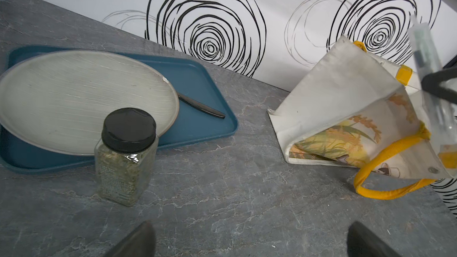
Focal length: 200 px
What's the spacing between the jaw tips and the yellow handle at (406, 142)?
Approximately 32.0 cm.
What forward advance puts the fingertips level with the black-lidded jar?
Approximately 7.9 cm.
How far do the fingertips need to slide left or right to match up with the canvas bag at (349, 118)?
16.3 cm right.
